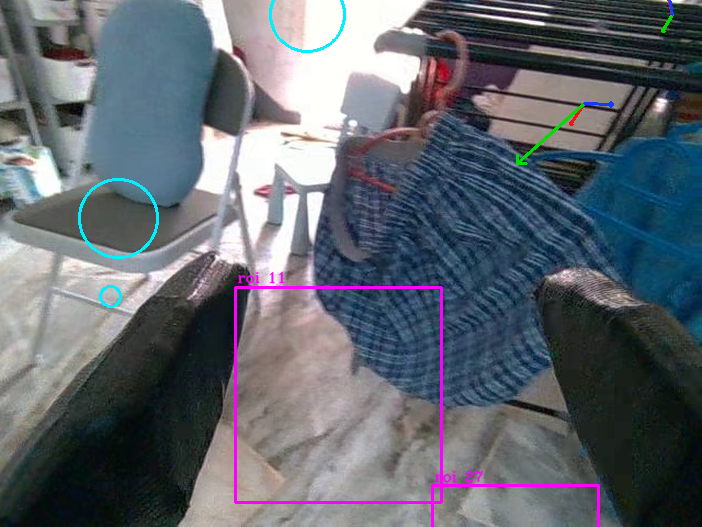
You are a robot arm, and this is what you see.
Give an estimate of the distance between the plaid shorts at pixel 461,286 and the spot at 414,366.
14.9 cm

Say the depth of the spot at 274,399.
103.9 cm

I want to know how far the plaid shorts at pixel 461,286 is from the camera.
52.7 cm

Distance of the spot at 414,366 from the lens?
61.2 cm

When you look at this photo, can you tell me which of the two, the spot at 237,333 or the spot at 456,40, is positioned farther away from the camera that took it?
The spot at 456,40

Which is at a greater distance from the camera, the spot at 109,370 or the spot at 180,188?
The spot at 180,188

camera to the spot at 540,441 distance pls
102.9 cm

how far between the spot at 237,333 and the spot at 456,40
40.9 cm

